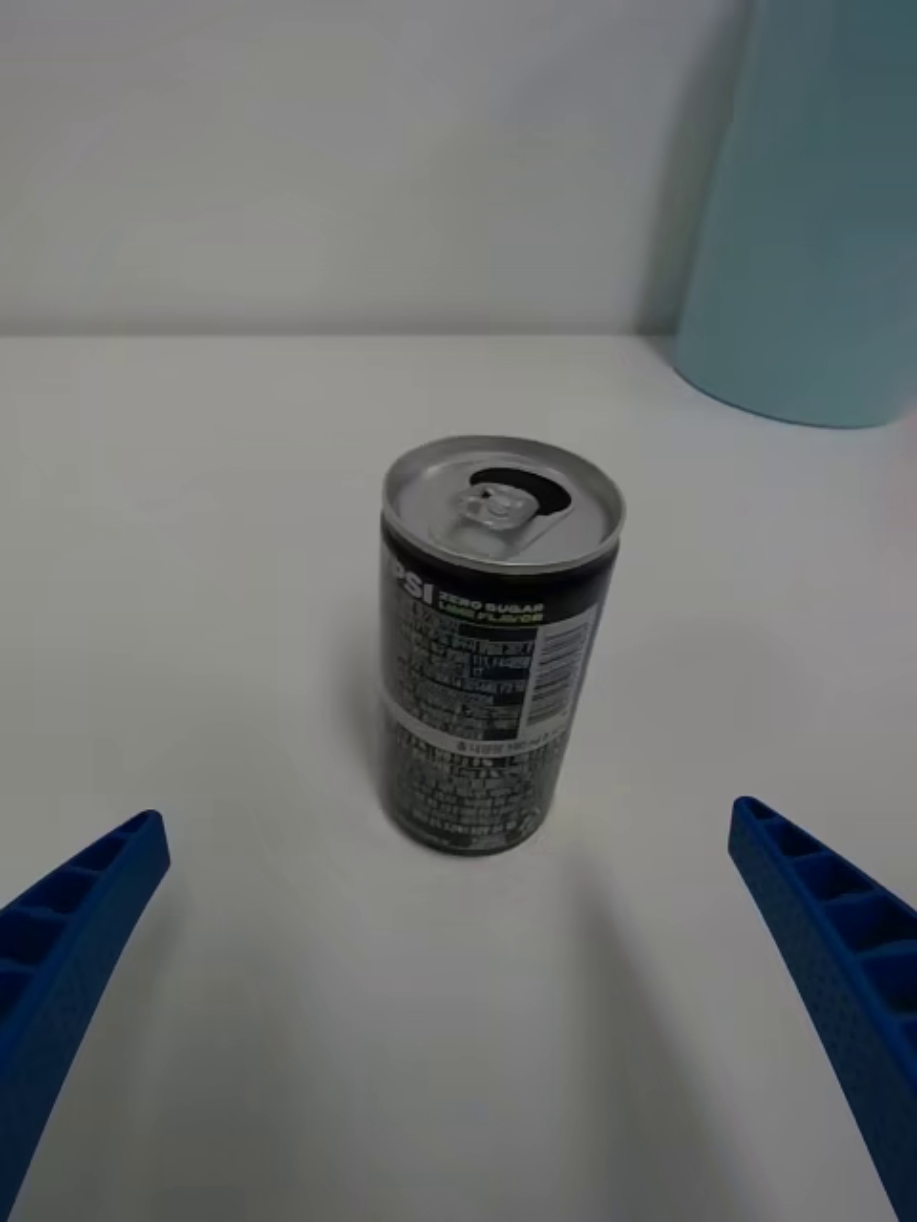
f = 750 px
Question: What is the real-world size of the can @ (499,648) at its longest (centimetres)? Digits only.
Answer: 10.6

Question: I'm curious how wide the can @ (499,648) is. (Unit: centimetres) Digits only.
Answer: 4.7

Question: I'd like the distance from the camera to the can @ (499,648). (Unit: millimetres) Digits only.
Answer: 152

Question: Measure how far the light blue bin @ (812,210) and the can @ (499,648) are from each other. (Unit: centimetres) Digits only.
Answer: 35.4

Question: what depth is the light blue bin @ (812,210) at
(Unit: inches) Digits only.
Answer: 14.8

